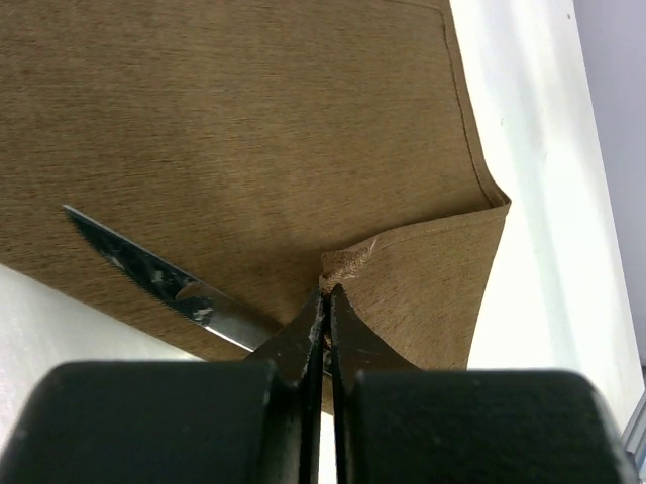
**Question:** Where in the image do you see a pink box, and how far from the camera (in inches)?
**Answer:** not in the image

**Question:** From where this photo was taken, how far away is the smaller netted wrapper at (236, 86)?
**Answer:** can't see any smaller netted wrapper

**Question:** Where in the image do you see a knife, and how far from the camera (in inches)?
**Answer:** (152, 270), 6.6 inches

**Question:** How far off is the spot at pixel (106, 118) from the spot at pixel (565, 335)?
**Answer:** about 18.5 inches

